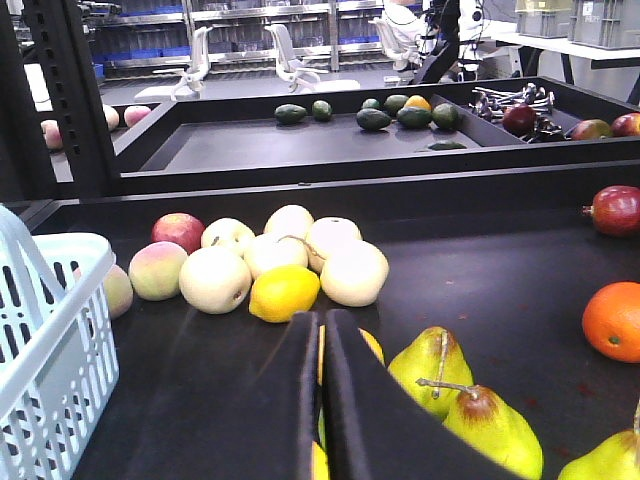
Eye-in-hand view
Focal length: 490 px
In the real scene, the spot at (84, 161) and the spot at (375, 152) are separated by 0.65 metres, point to point.
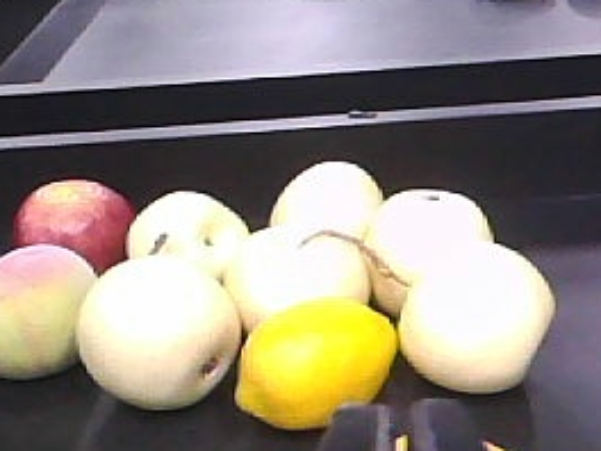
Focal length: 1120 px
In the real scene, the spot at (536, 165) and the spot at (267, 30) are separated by 0.55 metres, point to point.
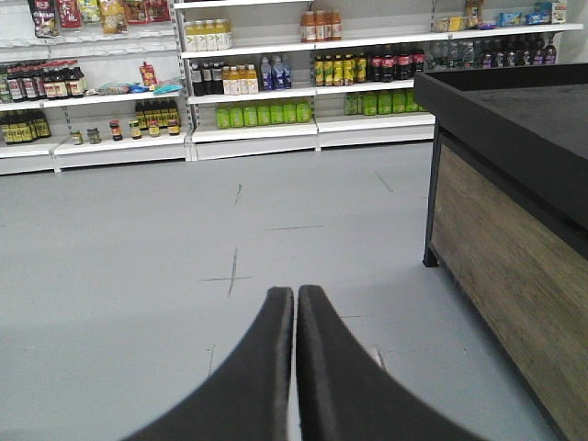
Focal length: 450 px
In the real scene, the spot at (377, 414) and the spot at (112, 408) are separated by 1.43 metres, point to point.
